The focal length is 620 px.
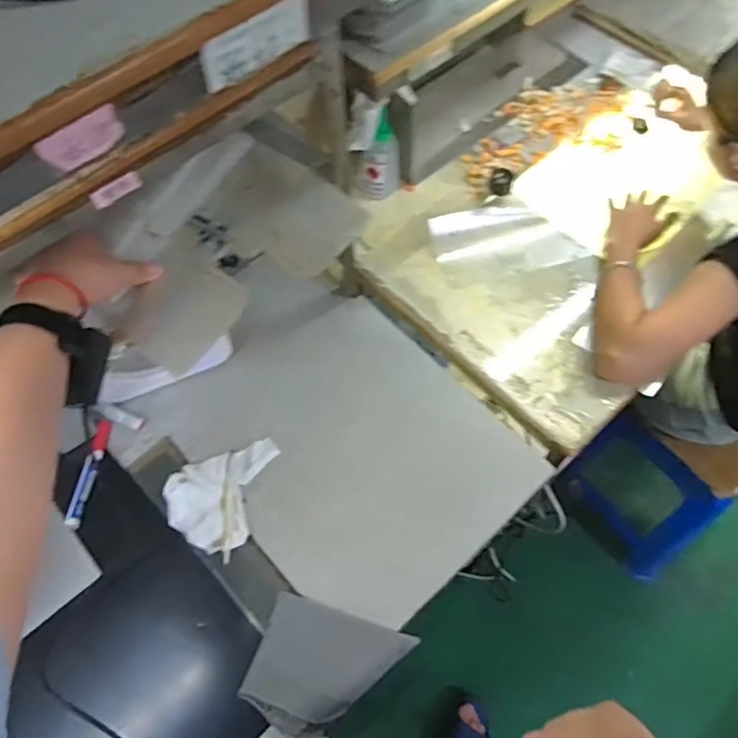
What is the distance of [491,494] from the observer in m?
0.792

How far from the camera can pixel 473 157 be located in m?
1.059

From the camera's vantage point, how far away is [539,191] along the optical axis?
1.038m

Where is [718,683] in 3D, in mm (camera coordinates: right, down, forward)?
(849, 763, 1499)

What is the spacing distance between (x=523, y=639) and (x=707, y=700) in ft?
1.476

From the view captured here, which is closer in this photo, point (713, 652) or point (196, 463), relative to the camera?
point (196, 463)

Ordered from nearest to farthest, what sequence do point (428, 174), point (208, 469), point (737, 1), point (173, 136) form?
point (173, 136) < point (208, 469) < point (428, 174) < point (737, 1)

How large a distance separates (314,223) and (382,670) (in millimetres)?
518

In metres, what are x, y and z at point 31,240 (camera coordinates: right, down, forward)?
(-0.253, -0.096, 0.463)

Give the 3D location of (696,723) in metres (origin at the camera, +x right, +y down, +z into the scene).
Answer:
(0.792, 0.857, 1.489)

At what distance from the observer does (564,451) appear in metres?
0.826

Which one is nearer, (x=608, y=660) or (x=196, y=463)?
(x=196, y=463)

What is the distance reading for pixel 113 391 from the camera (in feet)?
2.684

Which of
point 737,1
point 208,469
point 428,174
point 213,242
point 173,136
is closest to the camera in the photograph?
point 173,136

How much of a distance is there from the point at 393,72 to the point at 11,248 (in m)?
0.407

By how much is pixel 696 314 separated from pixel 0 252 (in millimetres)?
785

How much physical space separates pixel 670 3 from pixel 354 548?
1291 millimetres

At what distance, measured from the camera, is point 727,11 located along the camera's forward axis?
123.2 centimetres

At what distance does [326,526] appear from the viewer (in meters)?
0.780

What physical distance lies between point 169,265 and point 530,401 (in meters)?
0.502

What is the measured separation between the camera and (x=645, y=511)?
60.47 inches

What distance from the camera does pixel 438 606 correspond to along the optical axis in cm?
154.8

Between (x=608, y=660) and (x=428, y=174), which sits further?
(x=608, y=660)
